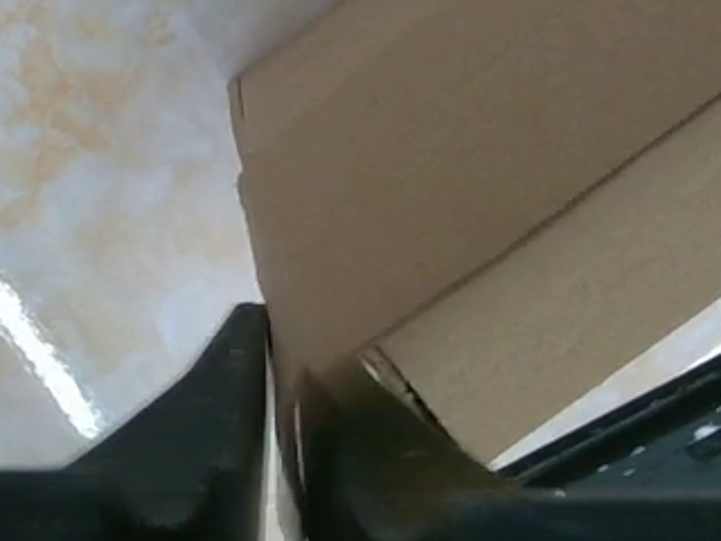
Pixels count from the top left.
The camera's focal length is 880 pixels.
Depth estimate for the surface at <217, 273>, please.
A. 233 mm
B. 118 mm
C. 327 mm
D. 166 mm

C

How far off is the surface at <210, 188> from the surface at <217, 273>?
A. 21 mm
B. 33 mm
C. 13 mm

B

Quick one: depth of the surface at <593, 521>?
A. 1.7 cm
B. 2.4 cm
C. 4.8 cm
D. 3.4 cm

D

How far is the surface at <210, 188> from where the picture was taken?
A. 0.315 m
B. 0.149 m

A

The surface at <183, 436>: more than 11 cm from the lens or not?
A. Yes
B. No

B

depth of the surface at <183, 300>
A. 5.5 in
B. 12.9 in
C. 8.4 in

B

